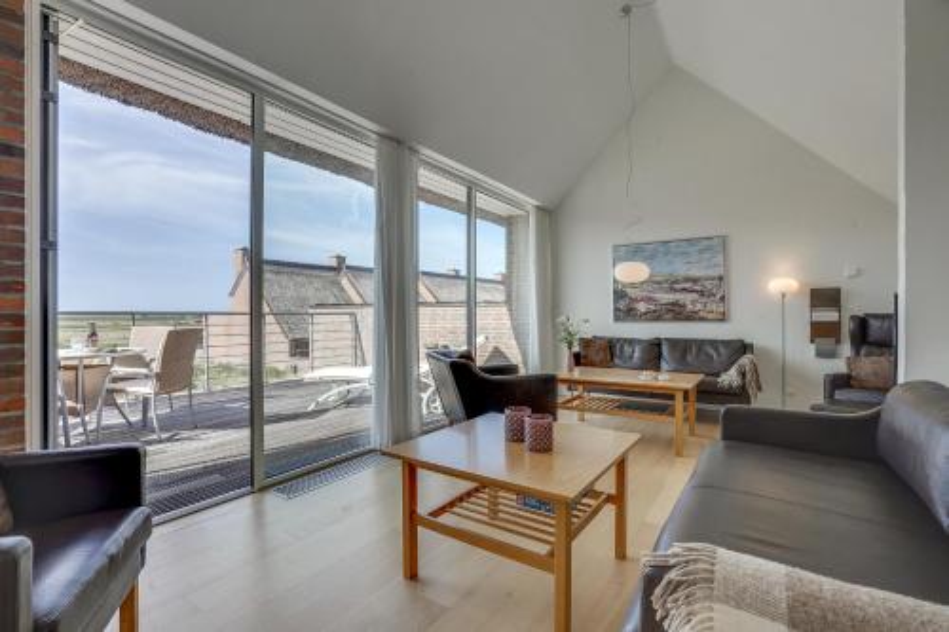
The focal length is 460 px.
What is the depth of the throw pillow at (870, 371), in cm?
355.3
